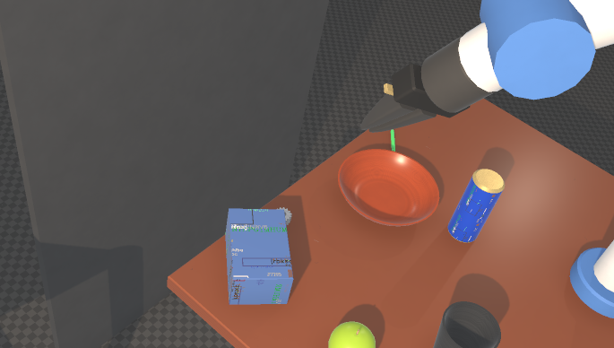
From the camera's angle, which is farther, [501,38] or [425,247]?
[425,247]

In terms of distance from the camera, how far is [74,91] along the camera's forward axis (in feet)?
3.68

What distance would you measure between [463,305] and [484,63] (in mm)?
387

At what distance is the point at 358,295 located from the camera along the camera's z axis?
103.1 cm

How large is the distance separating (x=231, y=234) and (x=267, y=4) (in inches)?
24.57

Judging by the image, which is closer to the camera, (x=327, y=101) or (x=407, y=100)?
(x=407, y=100)

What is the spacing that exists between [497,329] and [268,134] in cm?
97.7

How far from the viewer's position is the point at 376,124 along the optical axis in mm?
866

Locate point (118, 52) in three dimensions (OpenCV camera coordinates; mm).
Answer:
(-324, -209, 1150)

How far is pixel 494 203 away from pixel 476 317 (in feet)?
0.69

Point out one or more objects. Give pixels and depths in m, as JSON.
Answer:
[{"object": "bowl", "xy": [388, 187], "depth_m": 1.202}, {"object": "box", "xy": [257, 256], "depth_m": 0.968}, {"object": "can", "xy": [476, 204], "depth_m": 1.078}, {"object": "cup", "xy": [468, 334], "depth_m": 0.974}]

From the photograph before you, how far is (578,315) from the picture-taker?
1078mm

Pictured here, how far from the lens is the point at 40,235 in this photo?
1266 millimetres

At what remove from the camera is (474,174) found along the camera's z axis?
1.07 m

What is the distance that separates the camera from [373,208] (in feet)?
3.81

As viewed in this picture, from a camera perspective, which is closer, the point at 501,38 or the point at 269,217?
the point at 501,38

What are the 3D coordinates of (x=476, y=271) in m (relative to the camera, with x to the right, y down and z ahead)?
(0.280, 0.161, 1.106)

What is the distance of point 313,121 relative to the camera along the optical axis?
2.47 metres
